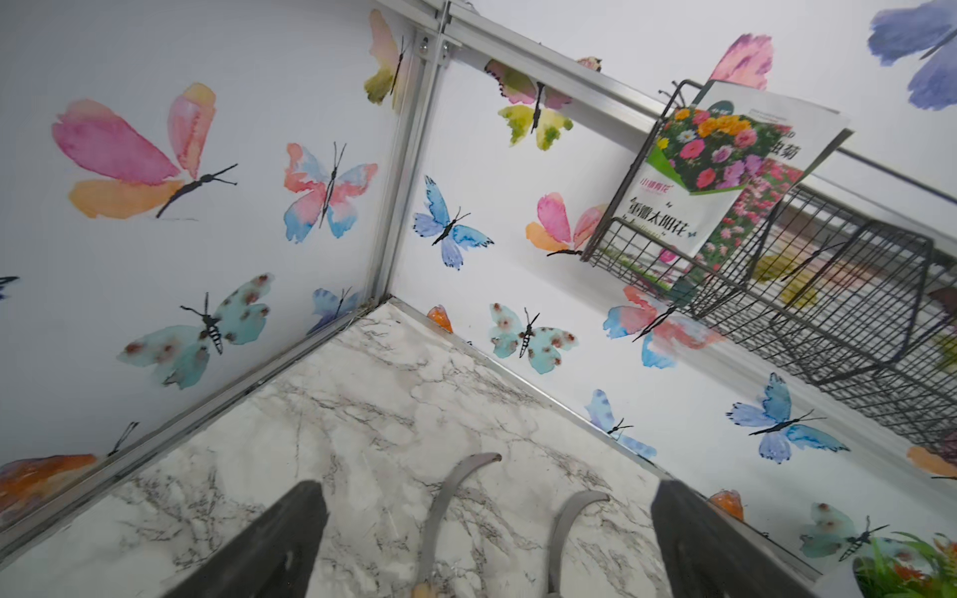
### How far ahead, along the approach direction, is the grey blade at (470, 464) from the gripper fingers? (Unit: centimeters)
22.0 cm

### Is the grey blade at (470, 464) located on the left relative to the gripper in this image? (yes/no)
Yes

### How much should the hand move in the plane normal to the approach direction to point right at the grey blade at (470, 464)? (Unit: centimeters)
1.6 cm left, 25.8 cm down

